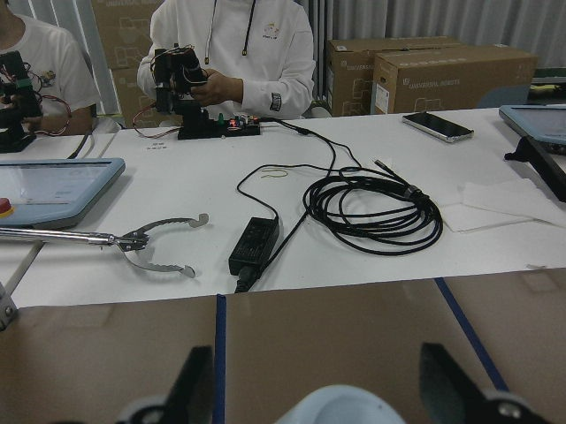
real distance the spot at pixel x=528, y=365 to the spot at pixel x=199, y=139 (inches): 31.7
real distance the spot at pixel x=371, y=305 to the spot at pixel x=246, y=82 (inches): 37.4
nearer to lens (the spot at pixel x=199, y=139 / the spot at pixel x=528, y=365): spot at pixel x=528, y=365
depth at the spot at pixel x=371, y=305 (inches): 16.7
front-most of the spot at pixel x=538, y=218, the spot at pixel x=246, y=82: spot at pixel x=538, y=218
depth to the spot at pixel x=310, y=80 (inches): 53.8
